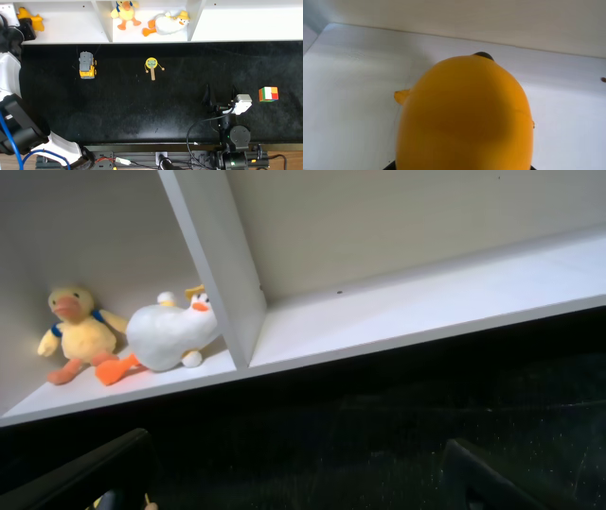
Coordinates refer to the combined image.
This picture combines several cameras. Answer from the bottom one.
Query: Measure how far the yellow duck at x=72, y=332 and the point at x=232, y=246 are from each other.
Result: My estimate is 252 millimetres.
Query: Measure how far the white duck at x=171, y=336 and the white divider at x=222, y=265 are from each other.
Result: My estimate is 97 millimetres.
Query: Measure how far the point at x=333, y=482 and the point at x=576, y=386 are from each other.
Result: My estimate is 259 millimetres.
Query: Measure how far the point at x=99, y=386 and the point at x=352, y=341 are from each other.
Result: My estimate is 302 millimetres.
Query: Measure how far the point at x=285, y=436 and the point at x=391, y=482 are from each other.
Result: My estimate is 125 millimetres.
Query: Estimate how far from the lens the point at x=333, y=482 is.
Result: About 285 millimetres.
